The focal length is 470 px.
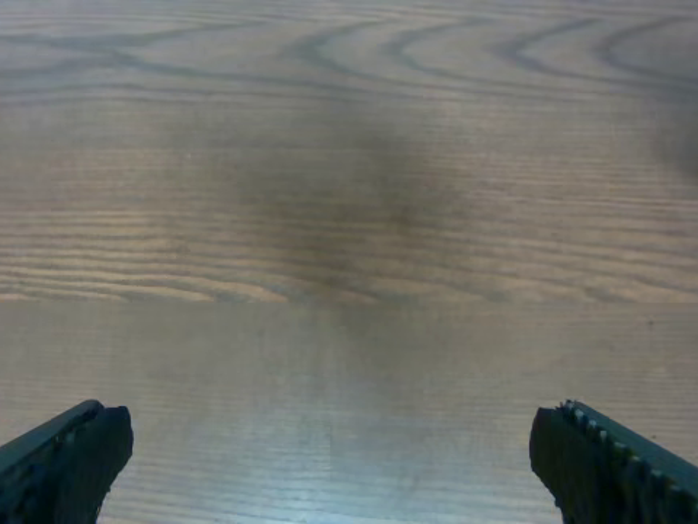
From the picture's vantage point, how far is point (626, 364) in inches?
14.53

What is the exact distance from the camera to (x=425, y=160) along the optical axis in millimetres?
424

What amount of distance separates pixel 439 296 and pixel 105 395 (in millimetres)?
277

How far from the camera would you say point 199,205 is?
41.2cm

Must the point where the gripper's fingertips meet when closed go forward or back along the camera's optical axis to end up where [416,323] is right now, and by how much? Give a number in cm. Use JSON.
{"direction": "forward", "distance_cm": 28.4}

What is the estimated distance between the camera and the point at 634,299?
385 millimetres

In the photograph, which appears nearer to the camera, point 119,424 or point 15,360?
point 119,424

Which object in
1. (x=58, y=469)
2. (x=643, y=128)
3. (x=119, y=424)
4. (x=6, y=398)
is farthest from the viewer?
(x=643, y=128)

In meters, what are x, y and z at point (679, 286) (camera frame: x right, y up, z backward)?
(0.267, -0.019, -0.387)

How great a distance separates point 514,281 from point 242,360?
22.8 centimetres

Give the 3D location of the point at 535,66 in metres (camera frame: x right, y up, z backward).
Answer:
(0.178, 0.187, -0.455)

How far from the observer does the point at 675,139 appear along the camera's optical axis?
430 millimetres

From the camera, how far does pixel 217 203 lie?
0.413 metres

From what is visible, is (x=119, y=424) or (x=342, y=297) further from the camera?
(x=342, y=297)

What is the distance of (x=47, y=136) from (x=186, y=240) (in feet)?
0.598

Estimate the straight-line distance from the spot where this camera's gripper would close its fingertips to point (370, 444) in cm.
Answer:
27.7

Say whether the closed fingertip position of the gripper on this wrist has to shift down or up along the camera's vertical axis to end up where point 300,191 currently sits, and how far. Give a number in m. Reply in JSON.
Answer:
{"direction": "up", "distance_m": 0.096}

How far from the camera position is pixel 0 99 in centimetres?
45.0

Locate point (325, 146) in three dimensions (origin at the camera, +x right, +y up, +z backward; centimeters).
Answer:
(-2.2, 10.5, -43.0)

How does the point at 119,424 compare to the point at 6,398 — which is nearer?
the point at 119,424

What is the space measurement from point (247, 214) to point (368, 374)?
170 mm

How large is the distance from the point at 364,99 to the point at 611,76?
0.235 m

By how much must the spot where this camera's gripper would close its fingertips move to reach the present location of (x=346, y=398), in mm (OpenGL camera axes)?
(2, -70, -267)

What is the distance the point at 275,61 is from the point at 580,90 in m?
0.291

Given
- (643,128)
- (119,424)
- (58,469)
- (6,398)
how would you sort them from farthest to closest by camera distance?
(643,128) → (6,398) → (119,424) → (58,469)

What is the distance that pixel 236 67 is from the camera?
457mm

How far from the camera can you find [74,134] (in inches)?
17.19
